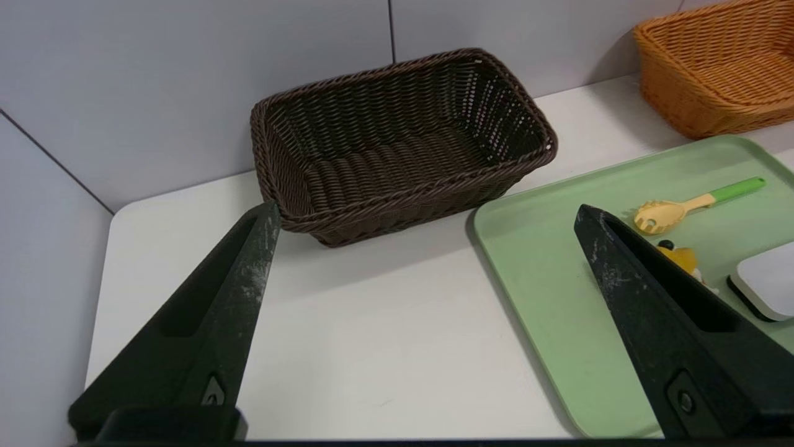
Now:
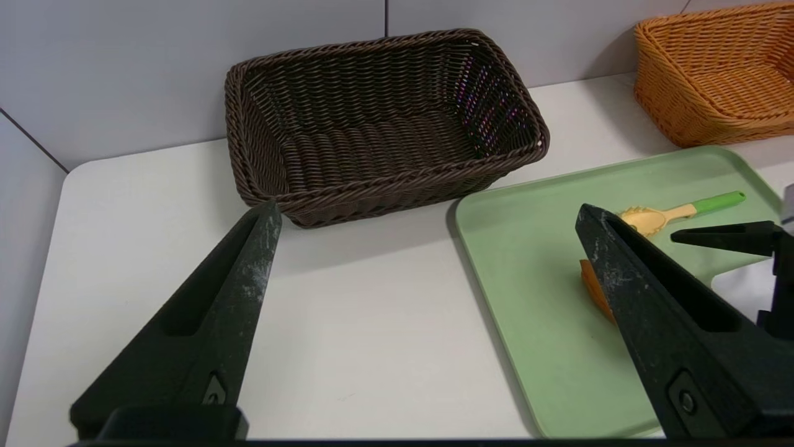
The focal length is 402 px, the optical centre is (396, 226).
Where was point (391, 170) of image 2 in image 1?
[408, 186]
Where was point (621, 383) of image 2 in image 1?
hidden
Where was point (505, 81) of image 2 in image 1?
[510, 92]
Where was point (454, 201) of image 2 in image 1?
[472, 210]
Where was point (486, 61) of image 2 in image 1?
[490, 76]
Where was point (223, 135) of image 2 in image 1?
[252, 167]
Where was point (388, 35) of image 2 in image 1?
[396, 61]
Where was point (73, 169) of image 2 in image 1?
[118, 211]
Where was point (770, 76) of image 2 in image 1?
[778, 62]
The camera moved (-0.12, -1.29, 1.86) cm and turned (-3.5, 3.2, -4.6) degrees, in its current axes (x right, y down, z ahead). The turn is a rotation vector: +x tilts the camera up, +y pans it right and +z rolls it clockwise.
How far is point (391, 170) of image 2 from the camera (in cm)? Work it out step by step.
Match in image 1: (408, 186)
Lens distortion: small
Without the rotation = (408, 186) rotated by (3.5, -3.2, 4.6) degrees = (390, 161)
Shift in y = 161 - 170 = -9 px, too small to triangulate
Depth by eye ≈ 47.0 cm
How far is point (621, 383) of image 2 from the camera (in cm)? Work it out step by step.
Match in image 1: hidden, so can't triangulate
Depth by eye ≈ 35.7 cm
